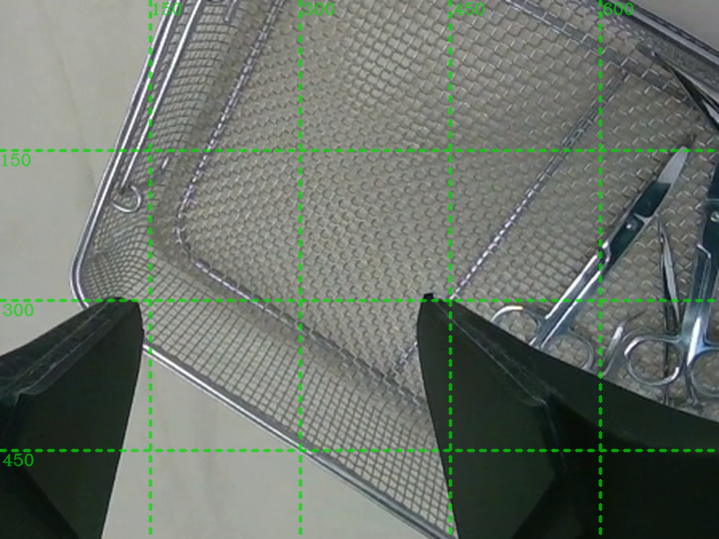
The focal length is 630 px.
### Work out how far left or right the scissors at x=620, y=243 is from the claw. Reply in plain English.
16.7 cm to the right to line up with the scissors at x=620, y=243.

